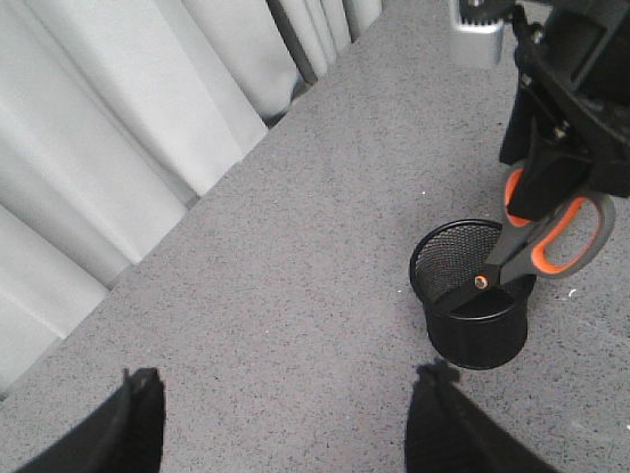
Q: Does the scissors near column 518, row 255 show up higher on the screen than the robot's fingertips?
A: yes
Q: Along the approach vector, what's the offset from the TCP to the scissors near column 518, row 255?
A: 27.1 cm
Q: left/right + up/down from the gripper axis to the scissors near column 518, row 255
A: 16.6 cm to the right; 7.0 cm down
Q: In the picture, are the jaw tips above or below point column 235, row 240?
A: below
